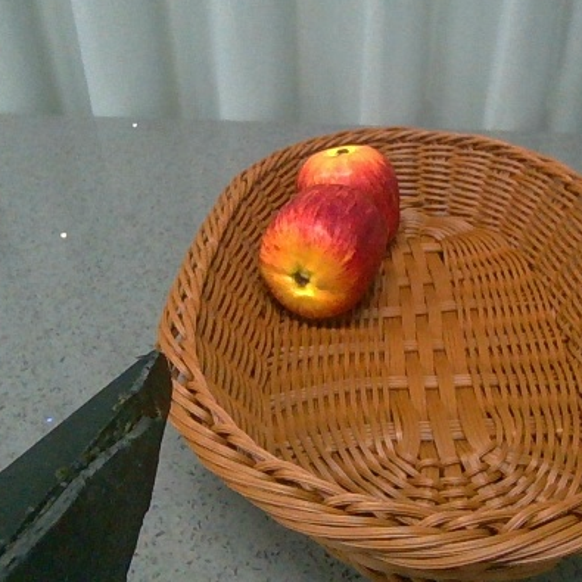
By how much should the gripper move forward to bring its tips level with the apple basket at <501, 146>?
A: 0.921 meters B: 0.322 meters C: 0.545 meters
B
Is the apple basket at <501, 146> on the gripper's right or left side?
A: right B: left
A
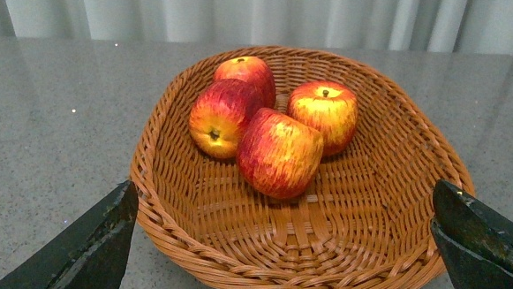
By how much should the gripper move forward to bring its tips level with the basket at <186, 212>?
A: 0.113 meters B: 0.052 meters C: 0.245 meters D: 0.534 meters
A
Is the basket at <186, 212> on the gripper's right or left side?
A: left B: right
A
